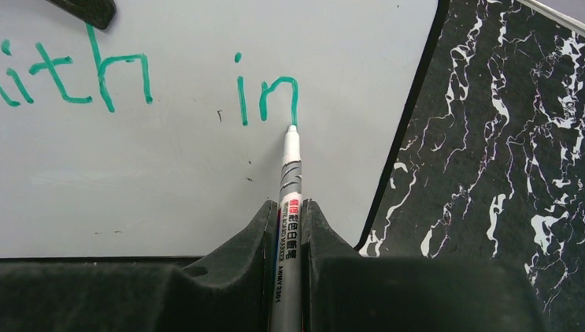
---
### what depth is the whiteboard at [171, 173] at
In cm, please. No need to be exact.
21 cm.

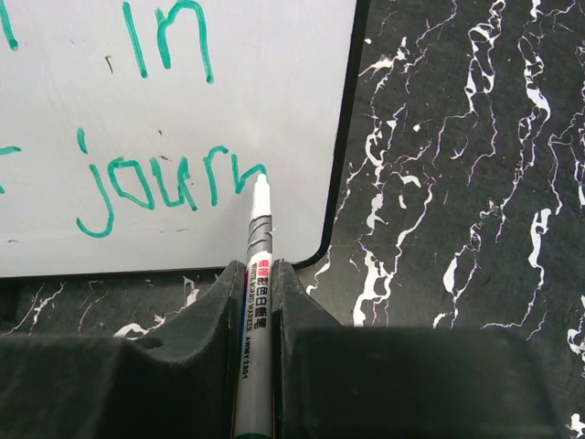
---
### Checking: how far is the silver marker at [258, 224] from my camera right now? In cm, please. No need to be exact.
16 cm.

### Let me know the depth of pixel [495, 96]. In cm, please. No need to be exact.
35 cm.

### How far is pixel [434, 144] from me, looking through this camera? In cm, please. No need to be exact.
32 cm.

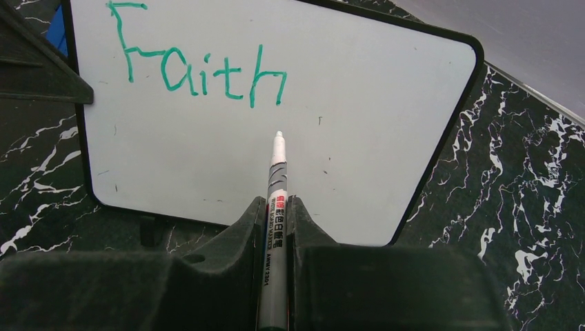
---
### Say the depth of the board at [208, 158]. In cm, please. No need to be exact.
26 cm.

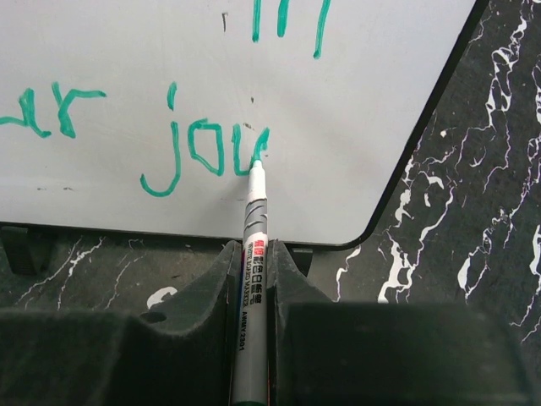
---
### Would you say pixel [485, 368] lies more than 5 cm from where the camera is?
No.

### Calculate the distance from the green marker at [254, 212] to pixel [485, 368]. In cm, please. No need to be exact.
13 cm.

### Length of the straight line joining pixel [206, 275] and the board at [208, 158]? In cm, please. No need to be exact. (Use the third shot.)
22 cm.

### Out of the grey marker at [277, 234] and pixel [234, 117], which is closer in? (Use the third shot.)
The grey marker at [277, 234].

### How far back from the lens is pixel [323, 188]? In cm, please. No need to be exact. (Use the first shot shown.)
22 cm.

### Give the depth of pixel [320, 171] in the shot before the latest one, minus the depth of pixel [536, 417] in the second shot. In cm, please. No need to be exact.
23 cm.

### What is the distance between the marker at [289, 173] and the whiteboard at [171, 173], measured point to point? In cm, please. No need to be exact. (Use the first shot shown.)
8 cm.

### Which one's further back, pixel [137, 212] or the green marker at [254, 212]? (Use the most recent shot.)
Pixel [137, 212].

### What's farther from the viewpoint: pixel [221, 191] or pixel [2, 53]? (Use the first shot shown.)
Pixel [221, 191].

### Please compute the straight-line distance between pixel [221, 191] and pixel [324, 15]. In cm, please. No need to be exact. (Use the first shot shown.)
12 cm.

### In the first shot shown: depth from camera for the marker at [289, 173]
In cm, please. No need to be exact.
16 cm.

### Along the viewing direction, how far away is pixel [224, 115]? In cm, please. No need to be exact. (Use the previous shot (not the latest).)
24 cm.

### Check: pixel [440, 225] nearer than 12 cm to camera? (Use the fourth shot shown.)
No.

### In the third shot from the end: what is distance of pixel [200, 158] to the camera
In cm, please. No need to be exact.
20 cm.

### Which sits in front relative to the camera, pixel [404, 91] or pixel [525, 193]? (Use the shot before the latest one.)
Pixel [404, 91].

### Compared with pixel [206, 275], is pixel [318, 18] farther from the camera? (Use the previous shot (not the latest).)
Yes.

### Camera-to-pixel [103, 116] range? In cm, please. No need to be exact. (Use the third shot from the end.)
18 cm.

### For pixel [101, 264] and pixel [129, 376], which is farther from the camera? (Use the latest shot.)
Pixel [101, 264].

